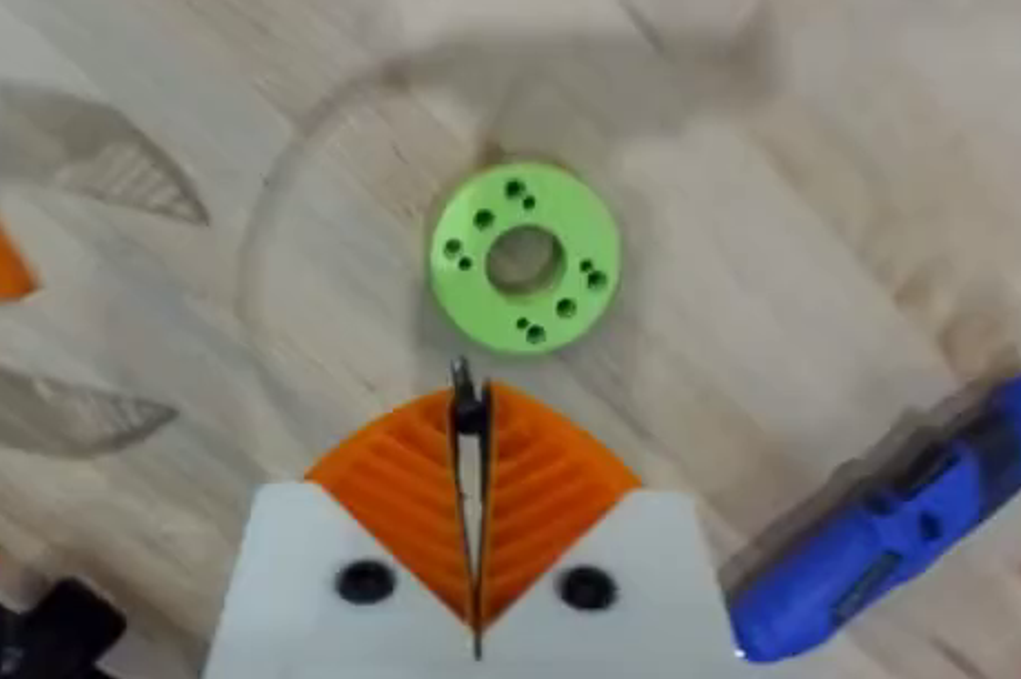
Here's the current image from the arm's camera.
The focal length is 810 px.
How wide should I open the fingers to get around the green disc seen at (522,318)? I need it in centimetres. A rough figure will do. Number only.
9
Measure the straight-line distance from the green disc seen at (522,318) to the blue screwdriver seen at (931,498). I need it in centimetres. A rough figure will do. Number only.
23
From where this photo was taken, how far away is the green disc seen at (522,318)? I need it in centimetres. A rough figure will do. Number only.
39
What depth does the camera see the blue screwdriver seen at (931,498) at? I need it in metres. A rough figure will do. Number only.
0.41
